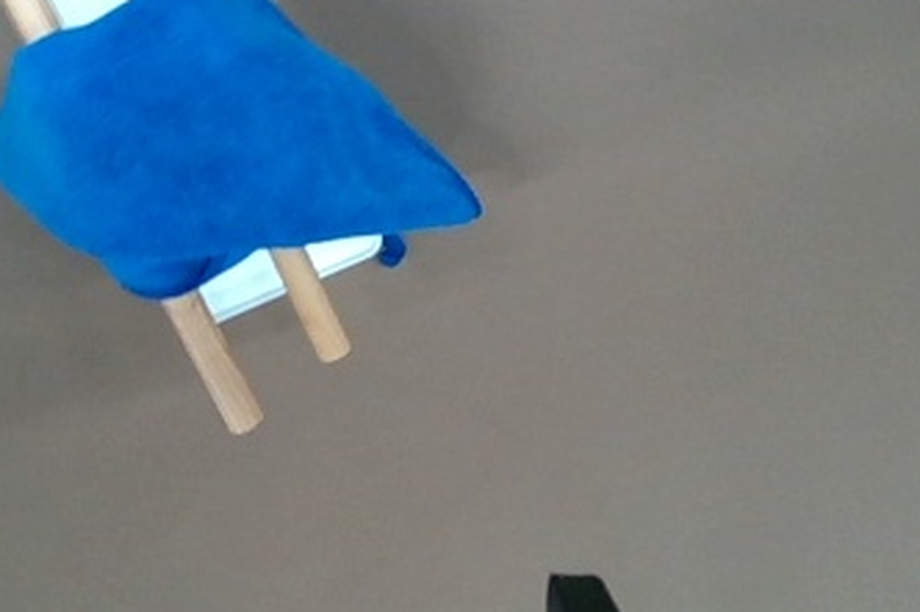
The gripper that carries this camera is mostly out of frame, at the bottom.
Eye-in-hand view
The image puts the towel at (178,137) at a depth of thirty-nine centimetres.
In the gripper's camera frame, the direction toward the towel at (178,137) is up.
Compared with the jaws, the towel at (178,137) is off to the left.
